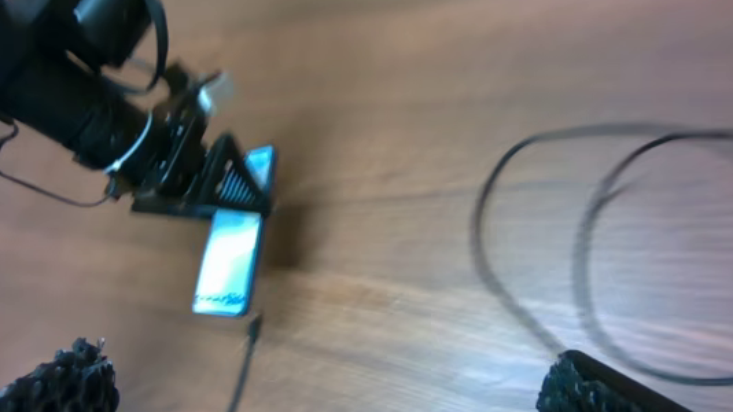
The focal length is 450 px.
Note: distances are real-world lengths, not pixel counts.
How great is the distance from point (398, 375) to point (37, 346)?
0.524m

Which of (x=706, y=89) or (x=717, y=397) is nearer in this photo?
(x=717, y=397)

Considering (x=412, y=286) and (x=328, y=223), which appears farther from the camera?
(x=328, y=223)

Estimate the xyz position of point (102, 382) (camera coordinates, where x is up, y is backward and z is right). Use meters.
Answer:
(-0.036, -0.086, -0.053)

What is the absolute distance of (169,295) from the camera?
538mm

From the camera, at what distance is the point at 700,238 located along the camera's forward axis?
14.51 inches

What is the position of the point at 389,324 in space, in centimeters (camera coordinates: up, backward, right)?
(-11.4, -42.8, 2.1)

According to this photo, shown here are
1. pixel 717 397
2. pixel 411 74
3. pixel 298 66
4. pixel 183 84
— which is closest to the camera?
pixel 717 397

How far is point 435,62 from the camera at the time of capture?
0.533 meters

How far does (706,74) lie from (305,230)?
0.413 meters

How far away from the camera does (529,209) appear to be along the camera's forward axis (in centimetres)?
42.6

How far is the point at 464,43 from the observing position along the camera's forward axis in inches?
20.84

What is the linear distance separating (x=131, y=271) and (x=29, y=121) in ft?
1.138

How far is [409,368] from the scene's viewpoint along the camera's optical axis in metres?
0.406

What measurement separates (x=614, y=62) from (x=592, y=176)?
12.7cm

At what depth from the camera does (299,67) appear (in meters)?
0.614

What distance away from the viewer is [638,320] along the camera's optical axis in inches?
14.19

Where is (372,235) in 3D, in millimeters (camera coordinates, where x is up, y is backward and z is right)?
(-31, -472, 6)

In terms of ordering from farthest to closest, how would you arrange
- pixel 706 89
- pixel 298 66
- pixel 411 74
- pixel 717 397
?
1. pixel 298 66
2. pixel 411 74
3. pixel 706 89
4. pixel 717 397

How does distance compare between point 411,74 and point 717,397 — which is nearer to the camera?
point 717,397

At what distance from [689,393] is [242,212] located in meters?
0.364

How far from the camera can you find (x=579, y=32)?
0.481 metres

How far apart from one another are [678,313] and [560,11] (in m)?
0.331
